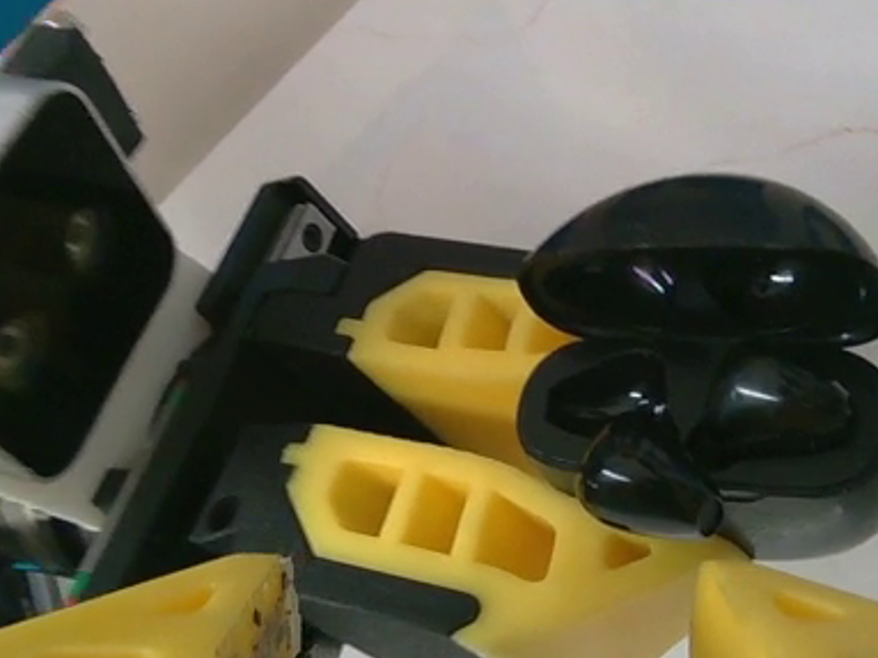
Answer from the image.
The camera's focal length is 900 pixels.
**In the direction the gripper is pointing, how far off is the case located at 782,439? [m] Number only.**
0.017

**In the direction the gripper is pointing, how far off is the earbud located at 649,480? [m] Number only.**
0.016

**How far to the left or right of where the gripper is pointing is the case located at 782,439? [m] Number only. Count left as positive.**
-0.034

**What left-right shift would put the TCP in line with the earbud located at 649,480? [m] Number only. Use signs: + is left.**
-0.019

